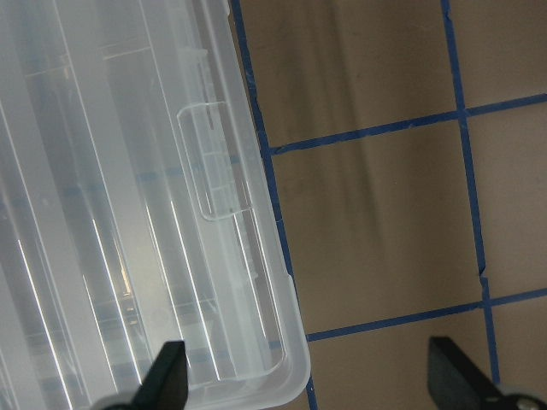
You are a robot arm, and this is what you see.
Q1. Could you estimate how far point (393, 373) is from the camera?
A: 0.992 m B: 0.514 m
A1. B

Q2. Could you estimate how far point (378, 341) is from the camera?
A: 0.141 m B: 0.268 m C: 0.508 m
A2. C

Q3. Could you estimate how far point (329, 202) is from the camera?
A: 0.339 m B: 0.485 m
A3. B

Q4. Could you estimate how far point (394, 243) is from the camera?
A: 0.781 m B: 0.493 m
A4. B

